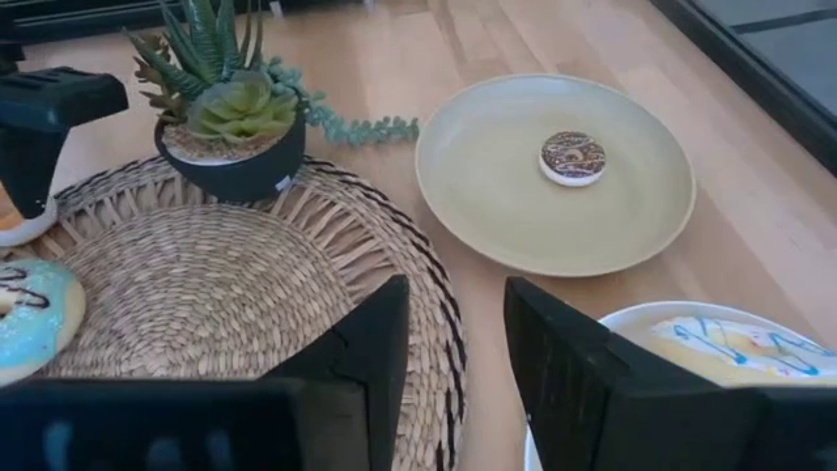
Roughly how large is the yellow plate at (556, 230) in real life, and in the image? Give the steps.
Real span ≈ 19.2 cm
Edges: (417, 175), (692, 175)
Span in pixels = 692 - 417 = 275 px
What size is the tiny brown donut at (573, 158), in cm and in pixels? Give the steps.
Real span ≈ 4.7 cm
Edges: (540, 152), (604, 165)
Span in pixels = √((604 - 540)² + (165 - 152)²) = 65 px
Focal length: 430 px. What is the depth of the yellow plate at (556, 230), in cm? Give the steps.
Depth = focal length × real span / span in pixels = 430 × 19.2 / 275 = 30.0 cm
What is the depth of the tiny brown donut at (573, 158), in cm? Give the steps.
Depth = focal length × real span / span in pixels = 430 × 4.7 / 65 = 31.1 cm
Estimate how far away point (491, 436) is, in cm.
22.9
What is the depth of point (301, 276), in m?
0.286
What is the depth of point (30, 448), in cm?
3.8
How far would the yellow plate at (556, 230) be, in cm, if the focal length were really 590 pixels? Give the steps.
Depth = focal length × real span / span in pixels = 590 × 19.2 / 275 = 41.2 cm
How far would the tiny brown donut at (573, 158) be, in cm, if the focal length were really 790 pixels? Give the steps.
Depth = focal length × real span / span in pixels = 790 × 4.7 / 65 = 57.1 cm
